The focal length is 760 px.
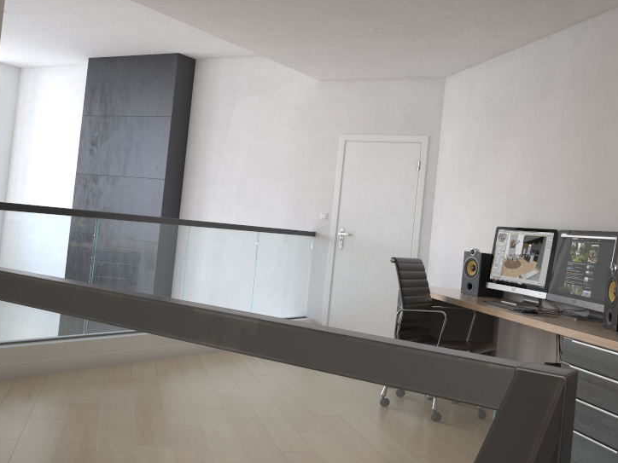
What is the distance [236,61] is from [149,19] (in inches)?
60.6

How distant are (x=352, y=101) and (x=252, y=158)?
1350mm

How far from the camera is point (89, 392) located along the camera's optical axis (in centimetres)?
118

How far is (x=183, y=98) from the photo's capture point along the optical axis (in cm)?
877

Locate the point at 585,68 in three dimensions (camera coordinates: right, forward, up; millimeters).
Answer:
(1825, 5057, 1081)

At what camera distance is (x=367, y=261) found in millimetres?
7605

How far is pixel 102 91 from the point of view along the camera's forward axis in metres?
9.23

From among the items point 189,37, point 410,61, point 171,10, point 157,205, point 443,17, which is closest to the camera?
point 443,17

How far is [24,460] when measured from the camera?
1.25 metres

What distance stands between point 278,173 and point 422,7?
339 centimetres

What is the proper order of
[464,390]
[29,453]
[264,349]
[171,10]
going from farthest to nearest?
[171,10], [29,453], [264,349], [464,390]

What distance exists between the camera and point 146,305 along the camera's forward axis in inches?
43.3

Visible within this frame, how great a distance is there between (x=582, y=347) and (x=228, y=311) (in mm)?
3190

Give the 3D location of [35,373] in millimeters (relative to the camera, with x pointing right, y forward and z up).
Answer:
(-455, 1249, -235)

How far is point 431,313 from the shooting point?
5475 mm

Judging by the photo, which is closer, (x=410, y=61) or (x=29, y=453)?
(x=29, y=453)

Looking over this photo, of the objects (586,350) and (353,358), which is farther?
(586,350)

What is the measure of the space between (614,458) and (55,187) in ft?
27.0

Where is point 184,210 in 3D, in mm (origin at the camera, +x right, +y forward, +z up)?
(-1465, 8860, 252)

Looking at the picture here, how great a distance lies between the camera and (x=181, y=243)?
6.15 meters

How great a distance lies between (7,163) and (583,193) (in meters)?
8.25

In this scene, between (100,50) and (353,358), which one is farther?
(100,50)

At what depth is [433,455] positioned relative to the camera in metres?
0.89
